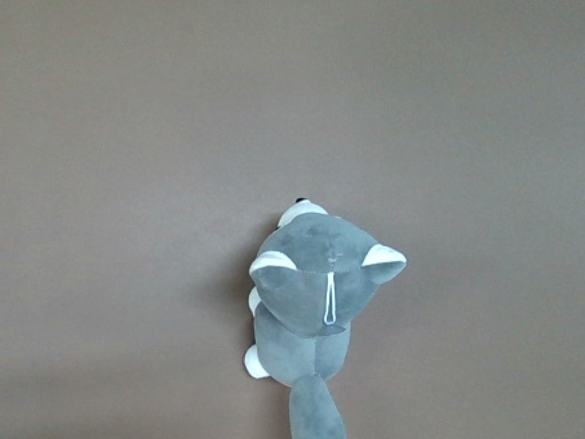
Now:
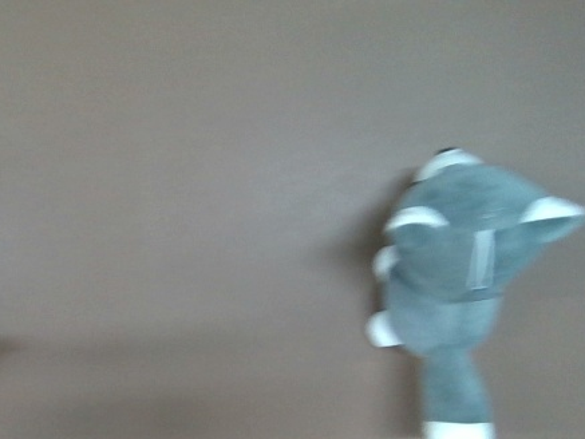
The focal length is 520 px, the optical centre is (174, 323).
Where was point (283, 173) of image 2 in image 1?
[159, 216]
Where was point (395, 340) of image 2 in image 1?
[264, 372]
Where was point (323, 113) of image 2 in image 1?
[194, 162]
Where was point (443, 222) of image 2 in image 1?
[293, 266]
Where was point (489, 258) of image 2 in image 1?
[335, 298]
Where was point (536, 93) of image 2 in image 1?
[372, 153]
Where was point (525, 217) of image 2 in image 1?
[362, 261]
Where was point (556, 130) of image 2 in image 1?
[389, 186]
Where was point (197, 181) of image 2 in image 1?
[77, 222]
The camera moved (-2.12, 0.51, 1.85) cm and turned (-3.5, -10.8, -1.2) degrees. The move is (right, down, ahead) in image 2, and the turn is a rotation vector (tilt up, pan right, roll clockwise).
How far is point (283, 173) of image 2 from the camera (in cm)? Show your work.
Match in image 1: (159, 216)
Lens distortion: small
Without the rotation = (159, 216) rotated by (3.5, 10.8, 1.2) degrees = (261, 181)
Shift in x = 261 - 283 = -22 px
Pixels from centre = 261 - 174 = 87 px
Depth = (focal length * move right - pixels from centre * move ahead) / shift = (520 * (-2.12) - 87 * 1.85) / (-22) = (-1102.4 - 160.95) / (-22) = -1263.35 / (-22) = 57.4 cm
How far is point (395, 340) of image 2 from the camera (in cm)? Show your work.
Match in image 1: (264, 372)
Lens distortion: small
Without the rotation = (264, 372) rotated by (3.5, 10.8, 1.2) degrees = (368, 345)
Shift in x = 368 - 395 = -27 px
Pixels from centre = 368 - 174 = 194 px
Depth = (focal length * move right - pixels from centre * move ahead) / shift = (520 * (-2.12) - 194 * 1.85) / (-27) = (-1102.4 - 358.9) / (-27) = -1461.3 / (-27) = 54.1 cm
